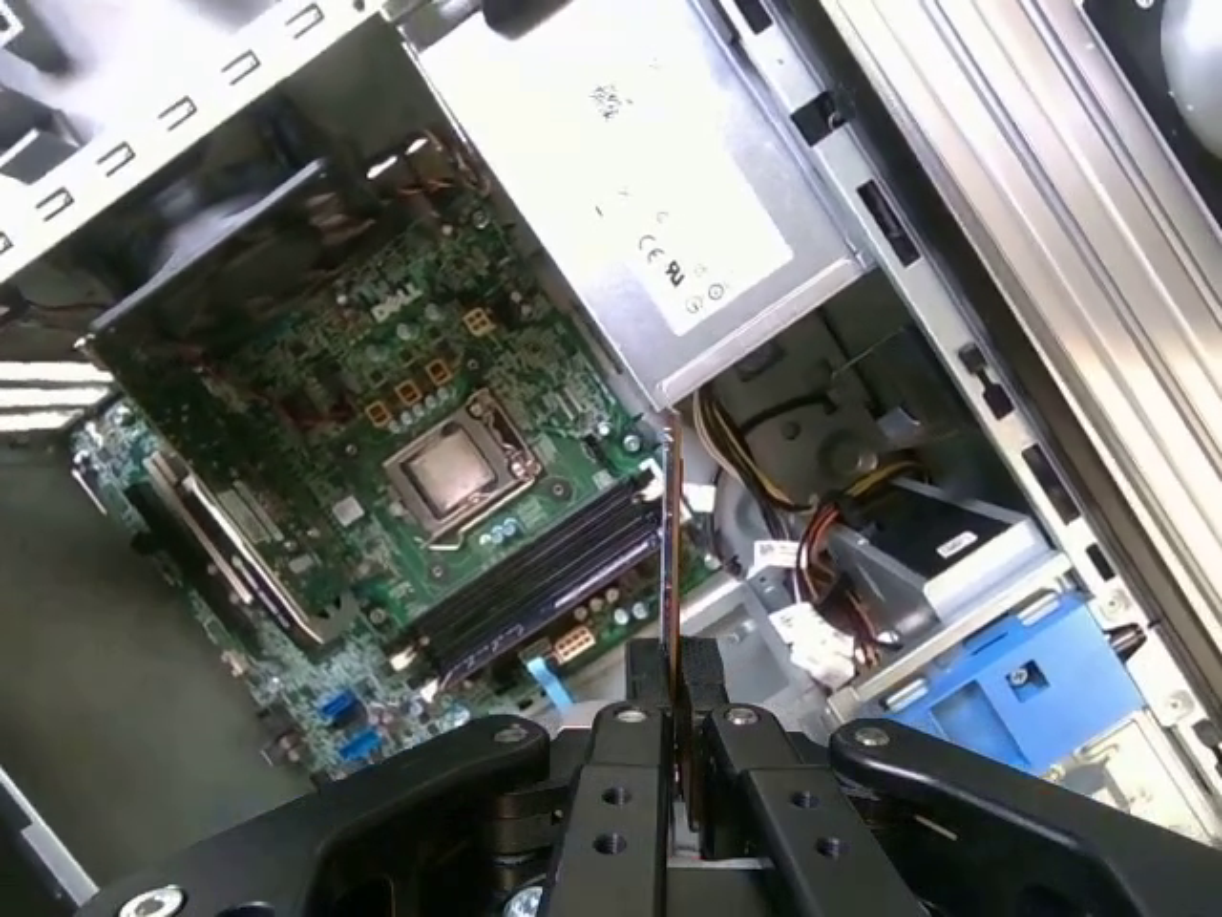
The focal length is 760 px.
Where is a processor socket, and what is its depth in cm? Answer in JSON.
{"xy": [472, 463], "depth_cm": 37.5}
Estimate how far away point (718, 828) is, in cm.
11.2
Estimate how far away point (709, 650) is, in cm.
15.9
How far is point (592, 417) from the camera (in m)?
0.377
